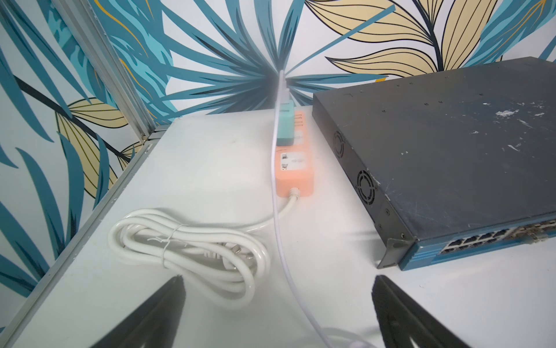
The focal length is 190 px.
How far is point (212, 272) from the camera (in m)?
0.165
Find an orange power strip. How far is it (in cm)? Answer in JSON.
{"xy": [294, 157], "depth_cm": 25.6}
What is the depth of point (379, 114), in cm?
28.7
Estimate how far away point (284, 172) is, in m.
0.238
